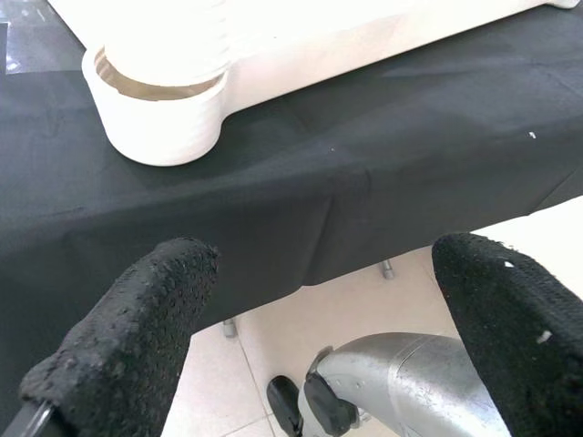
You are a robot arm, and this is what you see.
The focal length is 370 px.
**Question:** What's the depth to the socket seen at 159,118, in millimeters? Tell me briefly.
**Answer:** From the viewpoint of this photo, the socket seen at 159,118 is 184 millimeters away.

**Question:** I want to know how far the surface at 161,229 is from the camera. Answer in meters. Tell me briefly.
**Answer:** Relative to the camera, the surface at 161,229 sits at a depth of 0.217 meters.

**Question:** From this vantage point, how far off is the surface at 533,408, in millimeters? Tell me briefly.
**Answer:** Along the camera's viewing axis, the surface at 533,408 is 65 millimeters out.

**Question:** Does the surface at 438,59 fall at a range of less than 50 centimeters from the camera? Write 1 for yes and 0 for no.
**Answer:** 1

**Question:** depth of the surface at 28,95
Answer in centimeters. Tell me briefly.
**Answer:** Along the camera's viewing axis, the surface at 28,95 is 23.7 centimeters out.

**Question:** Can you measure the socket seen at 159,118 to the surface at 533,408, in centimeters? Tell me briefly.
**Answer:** Between the socket seen at 159,118 and the surface at 533,408, the distance is 18.1 centimeters.

